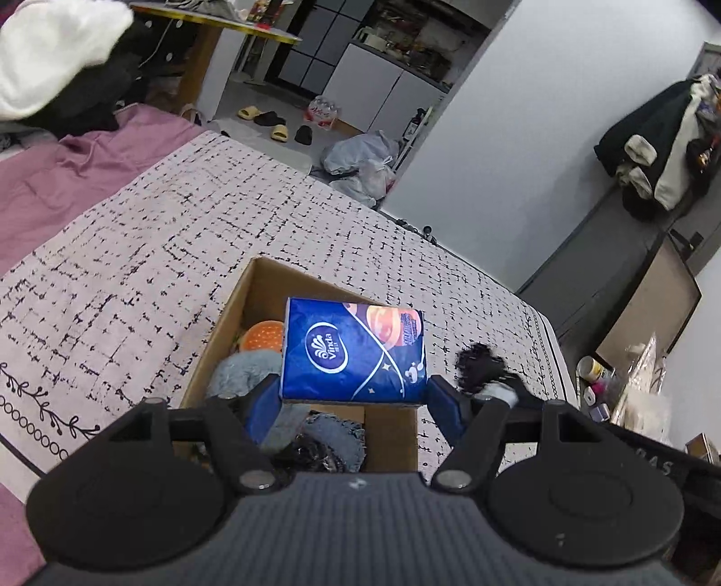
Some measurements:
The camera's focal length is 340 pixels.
**Question:** If I drew a straight line from the blue pack at [353, 349] to the point at [135, 131], how long would it be? Roughly is fine.
**Answer:** My estimate is 65 cm.

**Question:** What distance is the blue pack at [353, 349] from the camera at? Roughly is fine.
**Answer:** 15 cm.

**Question:** Camera-to-point at [261, 162] range? Roughly is fine.
**Answer:** Close to 62 cm.

**Question:** How far does the camera sit from the point at [135, 131]? Roughly is fine.
**Answer:** It's about 49 cm away.

**Question:** Measure how far the point at [390, 374] and the point at [261, 162] are from each other. Roughly is fine.
**Answer:** Roughly 60 cm in a straight line.

**Question:** What's the depth to the point at [600, 371]? Roughly is fine.
**Answer:** That's 72 cm.

**Question:** Depth estimate for the point at [485, 234], please. Roughly is fine.
**Answer:** Depth: 161 cm.

